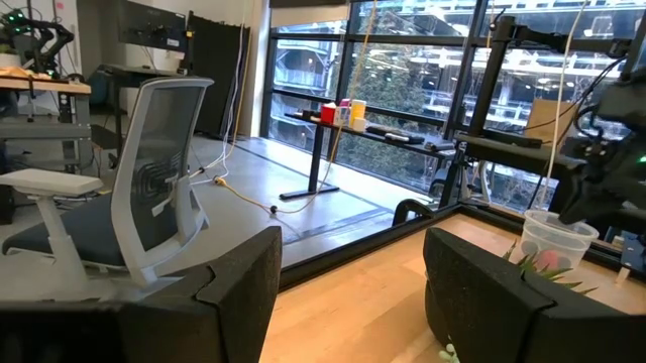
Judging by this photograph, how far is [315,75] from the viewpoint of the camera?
3.865 metres

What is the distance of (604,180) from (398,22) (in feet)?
10.290

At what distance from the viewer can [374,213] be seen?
283.5cm

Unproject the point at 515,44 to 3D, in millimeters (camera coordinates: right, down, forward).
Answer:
(603, -446, 1031)

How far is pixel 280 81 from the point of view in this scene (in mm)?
4243

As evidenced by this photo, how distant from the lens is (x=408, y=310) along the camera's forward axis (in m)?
0.403

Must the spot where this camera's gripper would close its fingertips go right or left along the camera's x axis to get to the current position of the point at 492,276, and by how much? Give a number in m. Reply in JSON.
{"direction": "right", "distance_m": 0.026}

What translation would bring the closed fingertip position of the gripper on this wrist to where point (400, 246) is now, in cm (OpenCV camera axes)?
(12.0, 8.9, 46.2)

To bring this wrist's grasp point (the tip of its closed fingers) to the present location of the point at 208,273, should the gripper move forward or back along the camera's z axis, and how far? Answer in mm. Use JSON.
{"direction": "back", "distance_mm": 38}

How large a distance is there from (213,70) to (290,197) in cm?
174.8

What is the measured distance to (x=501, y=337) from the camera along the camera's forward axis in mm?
67

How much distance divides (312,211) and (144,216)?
191.0cm

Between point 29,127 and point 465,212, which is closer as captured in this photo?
point 465,212

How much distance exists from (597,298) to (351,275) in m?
0.386

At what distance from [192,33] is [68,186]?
7.687 feet

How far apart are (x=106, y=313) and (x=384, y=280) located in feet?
1.481

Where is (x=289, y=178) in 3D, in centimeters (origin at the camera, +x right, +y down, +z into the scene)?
(-38.3, -6.0, 341.2)

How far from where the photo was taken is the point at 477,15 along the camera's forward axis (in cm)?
262.1

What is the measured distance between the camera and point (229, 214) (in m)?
2.429

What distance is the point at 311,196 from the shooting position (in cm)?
302.0

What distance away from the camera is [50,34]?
2051 millimetres

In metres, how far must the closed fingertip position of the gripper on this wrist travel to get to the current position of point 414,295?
0.366

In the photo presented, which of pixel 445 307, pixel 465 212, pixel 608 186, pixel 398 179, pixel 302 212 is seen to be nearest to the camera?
pixel 445 307

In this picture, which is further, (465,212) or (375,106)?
(375,106)

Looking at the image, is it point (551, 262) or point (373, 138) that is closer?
point (551, 262)

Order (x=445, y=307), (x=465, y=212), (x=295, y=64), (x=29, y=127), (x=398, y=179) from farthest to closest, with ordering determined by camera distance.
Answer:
(x=295, y=64), (x=398, y=179), (x=29, y=127), (x=465, y=212), (x=445, y=307)

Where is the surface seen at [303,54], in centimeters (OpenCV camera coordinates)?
(-27.4, -157.2, 394.7)
